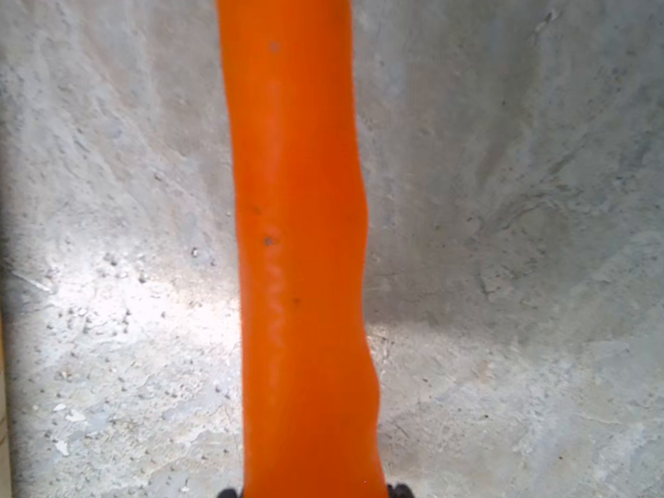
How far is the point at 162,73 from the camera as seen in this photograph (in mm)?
108

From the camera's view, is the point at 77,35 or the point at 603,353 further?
the point at 603,353

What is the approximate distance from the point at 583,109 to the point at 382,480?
0.092 m

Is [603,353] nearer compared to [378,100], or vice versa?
[378,100]

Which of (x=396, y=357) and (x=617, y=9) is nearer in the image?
(x=617, y=9)

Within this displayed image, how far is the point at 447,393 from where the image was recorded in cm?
13.6

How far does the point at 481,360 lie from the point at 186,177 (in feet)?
0.307

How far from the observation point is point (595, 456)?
0.472 feet

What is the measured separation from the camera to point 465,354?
13.3cm

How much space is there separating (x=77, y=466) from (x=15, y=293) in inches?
2.24

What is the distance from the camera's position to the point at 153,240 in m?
0.120

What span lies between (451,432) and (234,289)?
7.6 cm

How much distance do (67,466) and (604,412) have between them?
16.6 centimetres

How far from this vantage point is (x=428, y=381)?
0.443ft

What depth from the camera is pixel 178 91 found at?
4.31 inches

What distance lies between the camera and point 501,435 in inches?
5.55

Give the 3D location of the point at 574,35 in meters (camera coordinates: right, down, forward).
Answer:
(0.056, -0.046, 0.109)

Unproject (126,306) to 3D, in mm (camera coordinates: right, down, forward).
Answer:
(-58, 15, 126)

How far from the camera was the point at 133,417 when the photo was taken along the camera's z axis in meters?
0.137

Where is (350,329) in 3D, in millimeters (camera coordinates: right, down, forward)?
(3, 13, 80)

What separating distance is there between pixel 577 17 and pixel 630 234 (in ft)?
0.173
